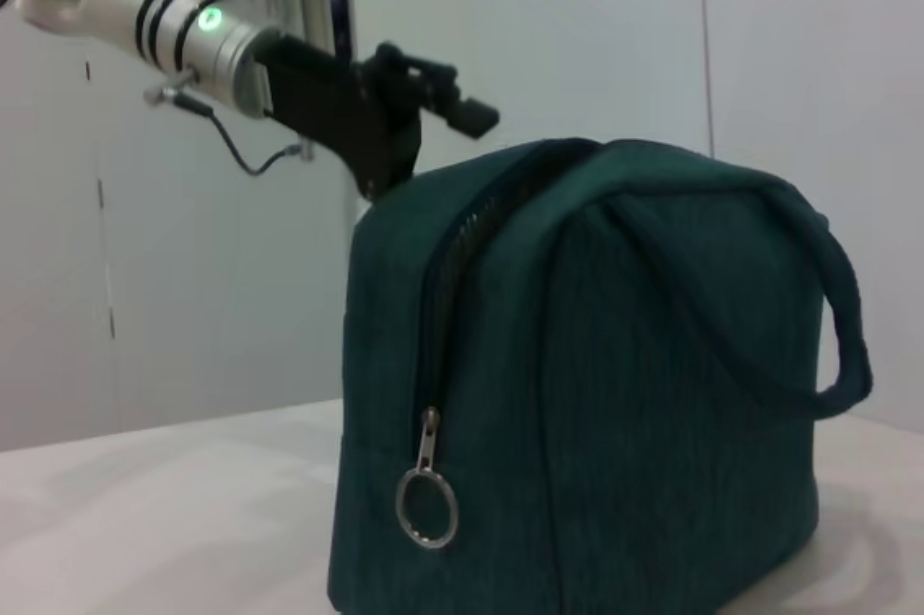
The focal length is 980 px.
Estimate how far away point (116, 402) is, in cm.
135.1
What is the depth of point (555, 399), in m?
0.364
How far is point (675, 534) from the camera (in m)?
0.390
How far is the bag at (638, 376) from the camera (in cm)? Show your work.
Physical span ≈ 21.4 cm
Edges: (342, 376), (871, 376)
Span in the image = 871 - 342 = 529 px
Depth = focal length · physical span / span in the image = 980 · 21.4 / 529 = 39.6 cm
